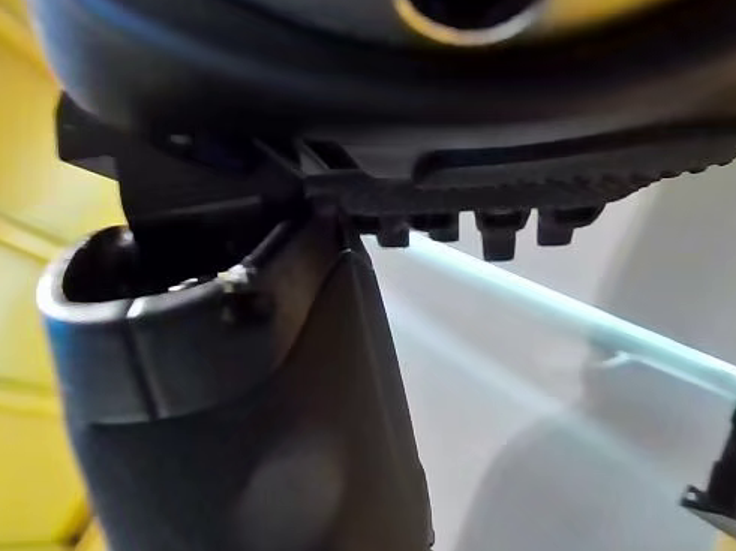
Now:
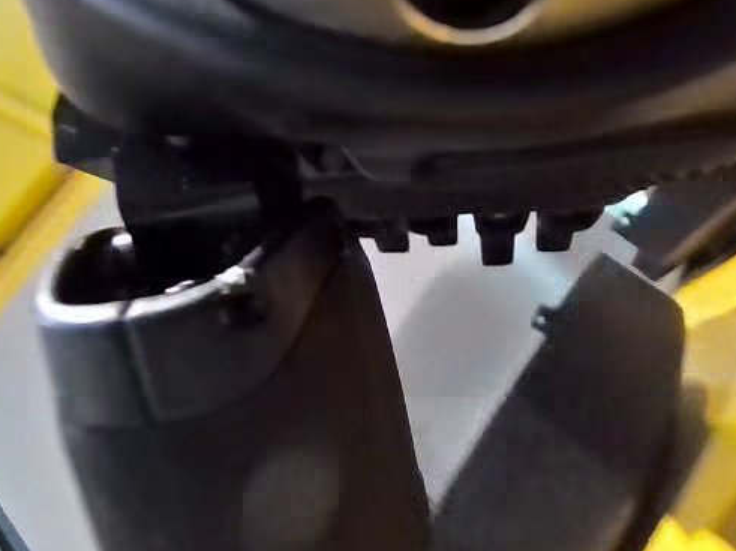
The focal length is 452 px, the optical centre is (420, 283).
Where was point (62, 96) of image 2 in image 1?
on the gripper
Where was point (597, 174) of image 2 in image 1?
on the gripper
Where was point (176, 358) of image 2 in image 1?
on the gripper
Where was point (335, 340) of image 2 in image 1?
on the gripper
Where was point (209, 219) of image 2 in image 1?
on the gripper
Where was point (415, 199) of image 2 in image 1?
on the gripper
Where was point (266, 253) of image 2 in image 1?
on the gripper
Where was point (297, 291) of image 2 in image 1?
on the gripper
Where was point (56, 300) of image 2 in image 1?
on the gripper
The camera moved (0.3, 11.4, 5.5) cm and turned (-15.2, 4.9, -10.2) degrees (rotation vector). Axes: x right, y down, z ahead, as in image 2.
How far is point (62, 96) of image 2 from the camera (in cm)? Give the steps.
Same point in image 1: it moves with the camera, so can't triangulate
Depth ≈ 6.6 cm
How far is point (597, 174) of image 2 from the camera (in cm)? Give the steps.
Same point in image 1: it moves with the camera, so can't triangulate
Depth ≈ 6.7 cm
